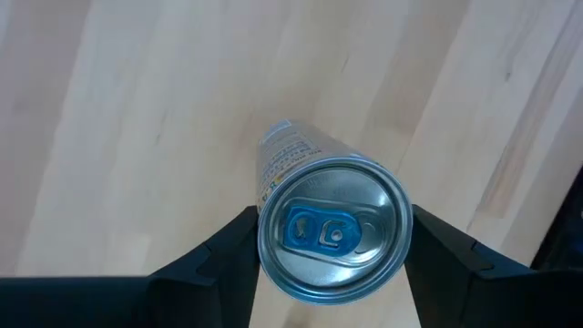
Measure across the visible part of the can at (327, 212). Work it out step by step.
Actual size ≈ 4.7 cm
Opposite edges: (259, 212), (412, 212)
Size in pixels = 412 − 259 = 153 px
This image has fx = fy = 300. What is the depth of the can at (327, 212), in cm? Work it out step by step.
Distance = focal length × actual size / size in pixels = 300 × 4.7 / 153 = 9.2 cm
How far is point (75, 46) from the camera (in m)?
0.22
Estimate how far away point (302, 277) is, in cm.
9.5
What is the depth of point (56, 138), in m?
0.23
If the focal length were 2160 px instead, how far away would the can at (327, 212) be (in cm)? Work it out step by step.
Distance = focal length × actual size / size in pixels = 2160 × 4.7 / 153 = 66.4 cm
